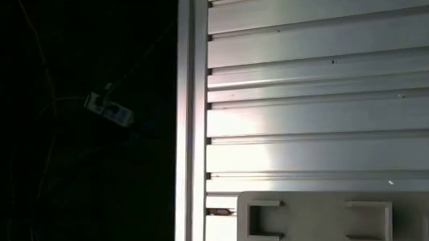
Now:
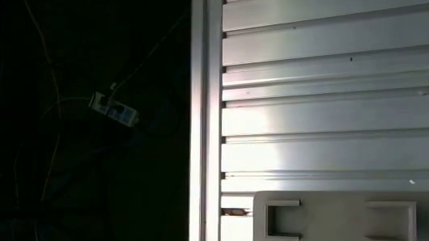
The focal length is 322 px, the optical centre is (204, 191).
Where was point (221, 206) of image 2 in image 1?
[206, 206]
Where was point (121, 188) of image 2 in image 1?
[115, 187]
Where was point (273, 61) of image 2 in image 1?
[258, 63]
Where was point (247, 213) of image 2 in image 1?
[232, 212]
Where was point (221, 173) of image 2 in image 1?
[206, 173]
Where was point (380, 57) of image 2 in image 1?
[361, 61]
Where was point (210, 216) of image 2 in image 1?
[195, 215]
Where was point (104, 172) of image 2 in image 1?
[99, 172]
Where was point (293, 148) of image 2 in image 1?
[276, 149]
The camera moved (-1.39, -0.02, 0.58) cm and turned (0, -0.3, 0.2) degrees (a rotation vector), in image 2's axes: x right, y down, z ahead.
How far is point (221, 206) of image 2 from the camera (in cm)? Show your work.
Same point in image 1: (206, 206)
Lens distortion: small
Without the rotation = (206, 206) rotated by (0, 0.3, -0.2) degrees = (208, 206)
Disparity in x = 208 − 221 = -13 px
Pixels from centre = 208 − 204 = 4 px
Depth = (focal length × move right − pixels from centre × move ahead) ÷ disparity = (322 × (-1.39) − 4 × 0.58) ÷ (-13) = (-447.58 − 2.32) ÷ (-13) = -449.9 ÷ (-13) = 34.6 cm
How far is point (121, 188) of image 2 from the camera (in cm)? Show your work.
Same point in image 1: (115, 187)
Lens distortion: small
Without the rotation = (115, 187) rotated by (0, 0.3, -0.2) degrees = (117, 187)
Disparity in x = 117 − 121 = -4 px, too small to triangulate
Depth ≈ 123.8 cm
